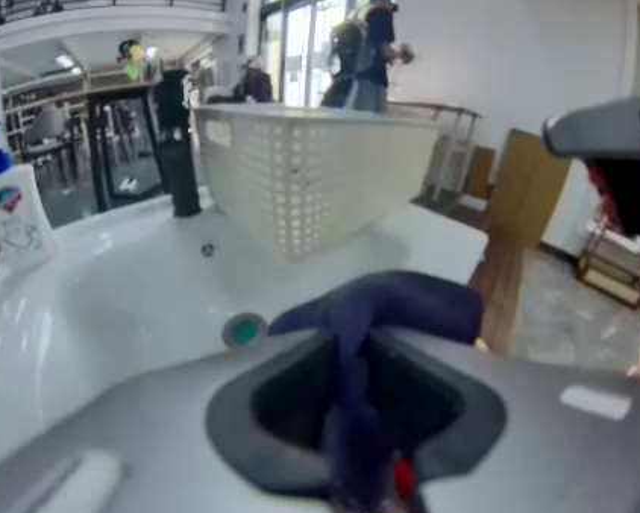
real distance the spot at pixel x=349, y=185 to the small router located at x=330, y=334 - not in frame
